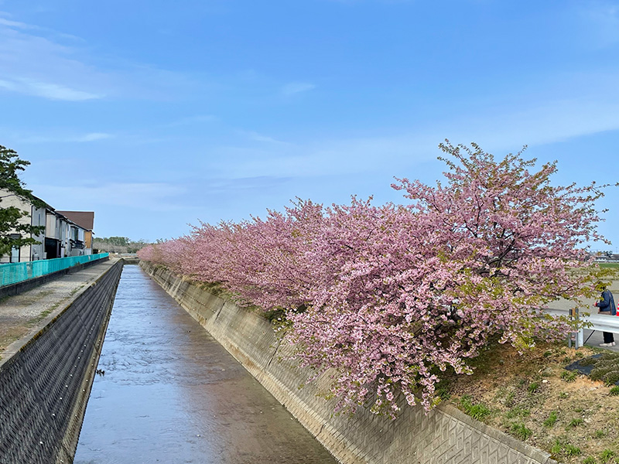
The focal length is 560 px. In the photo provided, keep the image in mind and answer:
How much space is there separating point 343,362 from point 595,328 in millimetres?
4956

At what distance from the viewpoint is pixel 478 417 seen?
29.9 ft

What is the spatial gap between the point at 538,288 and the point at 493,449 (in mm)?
3638

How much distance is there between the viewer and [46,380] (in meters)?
12.8

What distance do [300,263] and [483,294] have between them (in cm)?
826

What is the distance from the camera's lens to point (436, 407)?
1019 centimetres

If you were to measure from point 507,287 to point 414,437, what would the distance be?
330 centimetres

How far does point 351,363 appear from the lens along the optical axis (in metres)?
10.5

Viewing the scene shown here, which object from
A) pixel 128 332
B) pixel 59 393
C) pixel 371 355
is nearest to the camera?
pixel 371 355

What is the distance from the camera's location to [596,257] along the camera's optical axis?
11516 mm

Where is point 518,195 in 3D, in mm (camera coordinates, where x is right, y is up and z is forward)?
(4403, 773, 11688)

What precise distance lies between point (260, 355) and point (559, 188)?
525 inches

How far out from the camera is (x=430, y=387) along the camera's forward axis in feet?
31.6

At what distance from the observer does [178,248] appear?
61.4 meters

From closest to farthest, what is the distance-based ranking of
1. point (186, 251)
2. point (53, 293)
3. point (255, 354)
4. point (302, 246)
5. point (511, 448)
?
point (511, 448) < point (302, 246) < point (255, 354) < point (53, 293) < point (186, 251)

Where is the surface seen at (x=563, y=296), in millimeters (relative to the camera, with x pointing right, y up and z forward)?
(5050, -1284, 11039)

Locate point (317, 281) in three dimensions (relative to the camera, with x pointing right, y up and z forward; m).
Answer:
(0.21, -1.29, 14.55)

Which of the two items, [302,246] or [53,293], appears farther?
[53,293]

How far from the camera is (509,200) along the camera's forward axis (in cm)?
1150

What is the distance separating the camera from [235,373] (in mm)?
21766

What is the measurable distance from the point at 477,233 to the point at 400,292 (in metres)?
2.21

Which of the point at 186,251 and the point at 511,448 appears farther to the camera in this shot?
the point at 186,251
